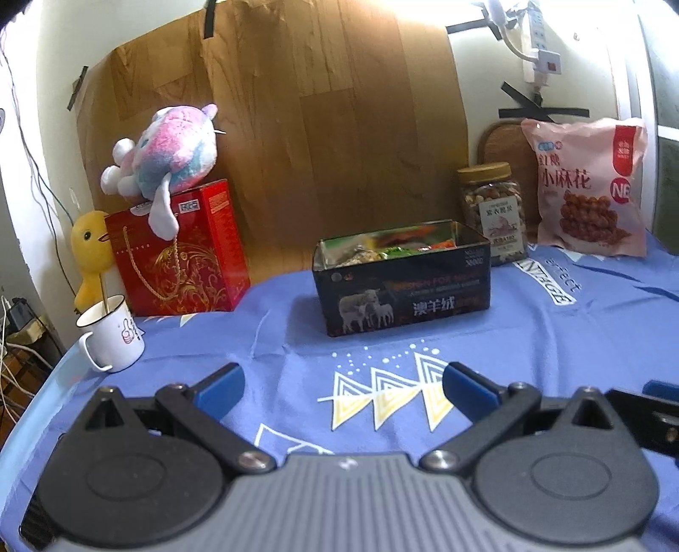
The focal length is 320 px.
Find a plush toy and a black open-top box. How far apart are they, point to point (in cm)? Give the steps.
Plush toy: at (170, 153), depth ≈ 35.3 cm
Black open-top box: at (403, 289), depth ≈ 34.5 cm
Offset in the image plane ≈ 35.6 cm
Depth offset = 35.3 − 34.5 = 0.8 cm
Straight-line distance = √(offset in the image plane² + depth offset²) = √(35.6² + 0.8²) = 35.6 cm
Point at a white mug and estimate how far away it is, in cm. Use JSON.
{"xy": [113, 336], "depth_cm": 34.1}
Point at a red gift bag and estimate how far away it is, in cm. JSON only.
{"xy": [183, 251], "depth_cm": 43.2}
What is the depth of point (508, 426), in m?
0.065
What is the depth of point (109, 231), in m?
0.416
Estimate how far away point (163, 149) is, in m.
0.349
